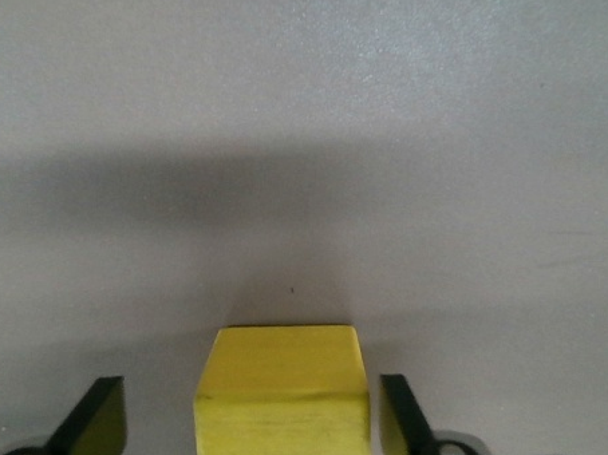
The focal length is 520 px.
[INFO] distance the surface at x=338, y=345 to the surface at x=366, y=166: 6 centimeters
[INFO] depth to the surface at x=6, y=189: 18 centimeters
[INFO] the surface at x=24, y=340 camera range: 19 centimeters
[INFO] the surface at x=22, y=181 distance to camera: 18 centimeters
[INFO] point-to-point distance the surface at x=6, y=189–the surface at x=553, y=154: 19 centimeters
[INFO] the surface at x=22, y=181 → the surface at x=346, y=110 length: 12 centimeters
